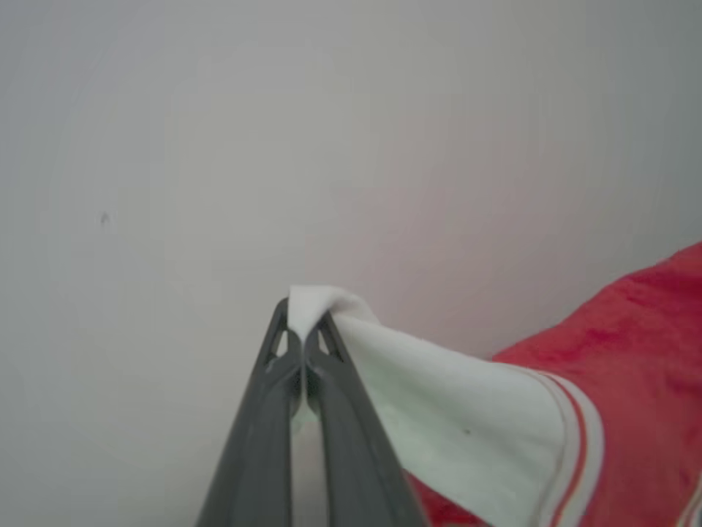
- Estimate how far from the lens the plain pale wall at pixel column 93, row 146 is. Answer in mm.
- I'd say 254 millimeters.
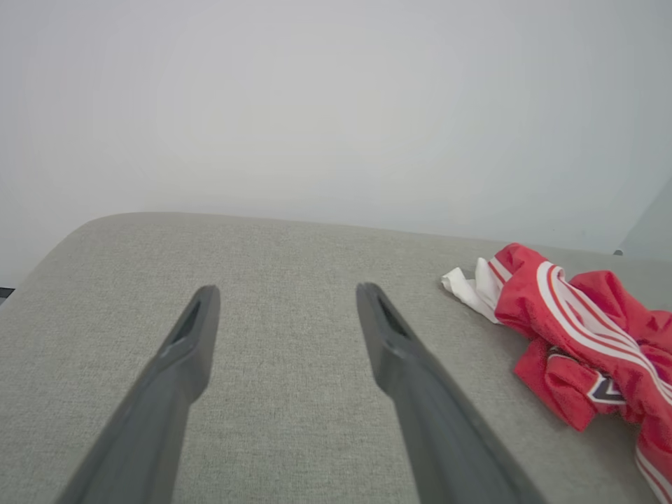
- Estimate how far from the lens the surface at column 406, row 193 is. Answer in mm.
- I'd say 630 millimeters.
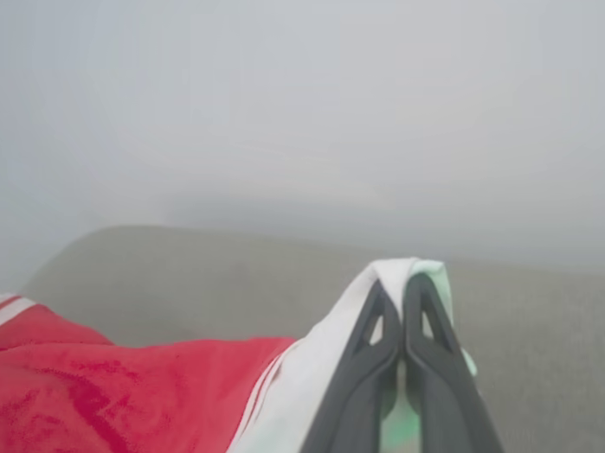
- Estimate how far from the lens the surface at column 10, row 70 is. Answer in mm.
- I'd say 709 millimeters.
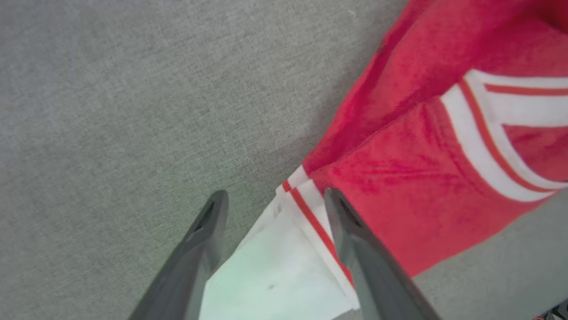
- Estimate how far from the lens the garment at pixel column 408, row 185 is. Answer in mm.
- I'd say 122 millimeters.
